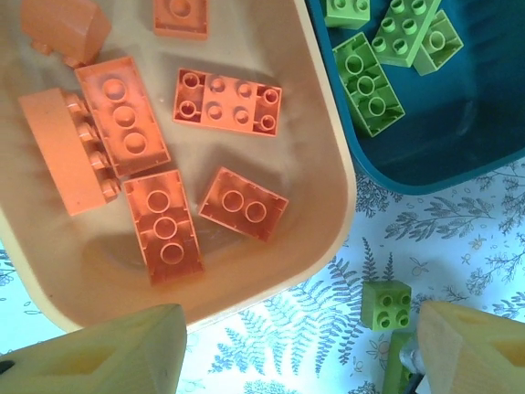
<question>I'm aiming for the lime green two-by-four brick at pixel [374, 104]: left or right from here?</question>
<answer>right</answer>
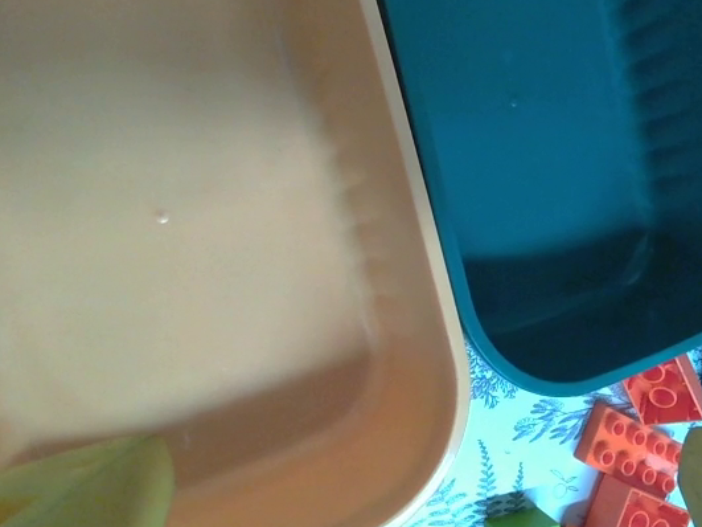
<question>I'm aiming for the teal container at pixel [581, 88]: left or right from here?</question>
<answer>right</answer>
